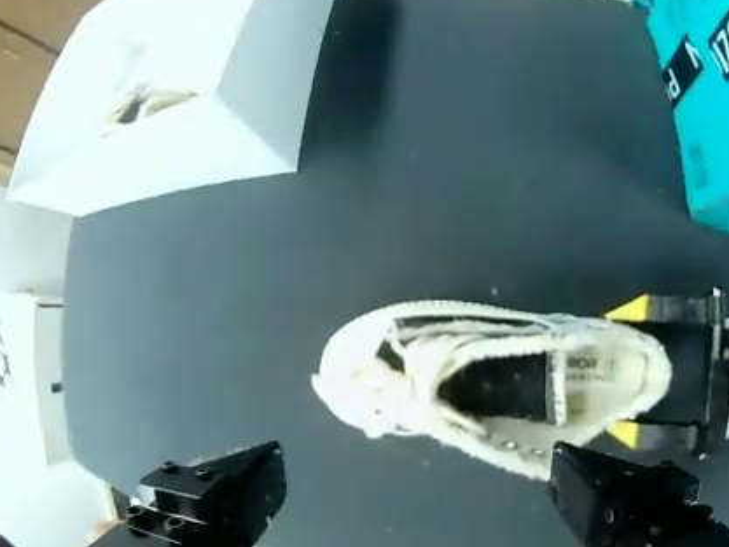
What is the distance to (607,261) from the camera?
262mm

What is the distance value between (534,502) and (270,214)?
0.35 meters

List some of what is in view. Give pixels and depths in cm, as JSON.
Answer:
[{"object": "shoe", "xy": [493, 388], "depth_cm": 20.9}]

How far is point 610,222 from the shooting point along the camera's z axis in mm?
265

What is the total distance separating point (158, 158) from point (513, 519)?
444 millimetres

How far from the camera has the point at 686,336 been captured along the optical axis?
0.762ft

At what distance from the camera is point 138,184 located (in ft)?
1.11

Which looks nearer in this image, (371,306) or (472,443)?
(472,443)

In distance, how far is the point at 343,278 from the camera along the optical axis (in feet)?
1.02

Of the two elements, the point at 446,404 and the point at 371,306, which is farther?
the point at 371,306

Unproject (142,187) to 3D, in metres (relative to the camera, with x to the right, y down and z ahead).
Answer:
(-0.248, -0.101, 0.350)

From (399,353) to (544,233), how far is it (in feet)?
0.52

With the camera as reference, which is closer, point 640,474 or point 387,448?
point 640,474

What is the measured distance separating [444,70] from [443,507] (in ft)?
1.33

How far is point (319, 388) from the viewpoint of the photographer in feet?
0.84

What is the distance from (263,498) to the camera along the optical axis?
0.282ft

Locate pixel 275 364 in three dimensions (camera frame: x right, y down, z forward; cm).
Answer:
(-8.1, 7.9, 31.6)

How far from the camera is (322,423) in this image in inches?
11.79
